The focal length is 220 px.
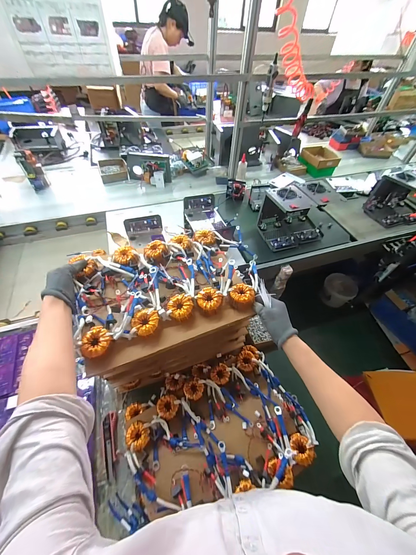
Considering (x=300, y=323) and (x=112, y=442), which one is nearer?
(x=112, y=442)

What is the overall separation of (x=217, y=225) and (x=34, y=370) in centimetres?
82.2

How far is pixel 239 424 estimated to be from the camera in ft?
1.93

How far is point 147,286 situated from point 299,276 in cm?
175.7

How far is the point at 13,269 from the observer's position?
1035mm

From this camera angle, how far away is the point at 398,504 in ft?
0.82

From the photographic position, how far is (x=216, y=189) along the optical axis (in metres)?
1.34

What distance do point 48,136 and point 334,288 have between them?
231.6cm

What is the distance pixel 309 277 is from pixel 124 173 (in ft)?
5.42

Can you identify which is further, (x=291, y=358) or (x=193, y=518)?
(x=291, y=358)

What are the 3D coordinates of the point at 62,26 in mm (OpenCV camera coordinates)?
(-470, -812, 720)

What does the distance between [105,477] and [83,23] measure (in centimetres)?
134.0

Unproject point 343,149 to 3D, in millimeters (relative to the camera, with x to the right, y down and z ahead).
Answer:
(1074, -1013, 1759)

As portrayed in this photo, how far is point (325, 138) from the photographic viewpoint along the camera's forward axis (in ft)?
6.89

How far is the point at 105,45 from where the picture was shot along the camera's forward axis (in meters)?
0.78

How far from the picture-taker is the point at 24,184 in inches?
53.29

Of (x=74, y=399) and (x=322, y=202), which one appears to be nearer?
(x=74, y=399)

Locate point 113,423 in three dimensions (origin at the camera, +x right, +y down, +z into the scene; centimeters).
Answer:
(-26.2, 40.3, 61.4)

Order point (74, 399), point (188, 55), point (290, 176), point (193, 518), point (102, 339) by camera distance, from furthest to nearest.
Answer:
point (188, 55) → point (290, 176) → point (102, 339) → point (74, 399) → point (193, 518)

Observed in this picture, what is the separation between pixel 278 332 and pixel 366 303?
163.6 cm

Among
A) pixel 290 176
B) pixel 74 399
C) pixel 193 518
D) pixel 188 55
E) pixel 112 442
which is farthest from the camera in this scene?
pixel 188 55

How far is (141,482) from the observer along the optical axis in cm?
50.5

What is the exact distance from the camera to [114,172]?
146.3 centimetres
